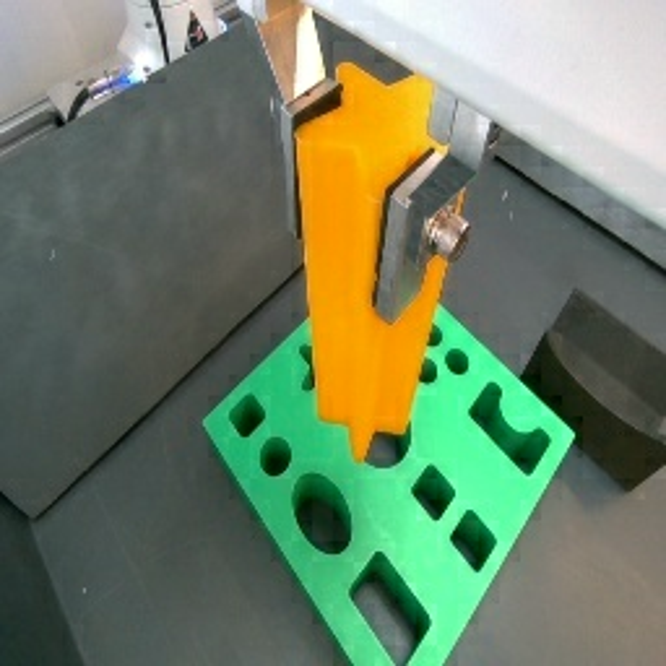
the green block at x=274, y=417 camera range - 35.5 cm
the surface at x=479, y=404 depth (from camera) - 38.6 cm
